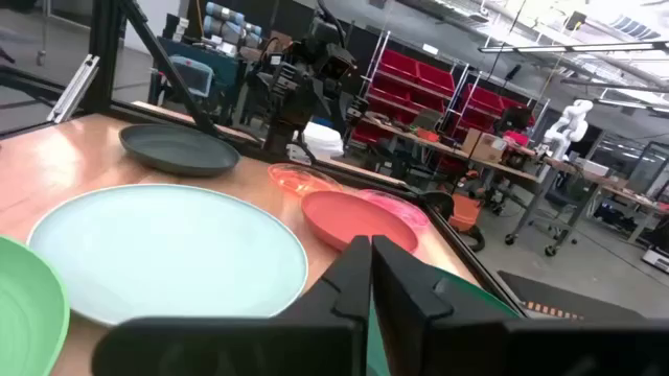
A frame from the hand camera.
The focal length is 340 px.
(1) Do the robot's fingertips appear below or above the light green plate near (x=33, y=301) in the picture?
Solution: above
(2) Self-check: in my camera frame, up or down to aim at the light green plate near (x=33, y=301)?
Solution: down
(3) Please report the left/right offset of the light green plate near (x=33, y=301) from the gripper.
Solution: 8.3 inches left
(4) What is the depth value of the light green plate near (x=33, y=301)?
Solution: about 8.8 inches
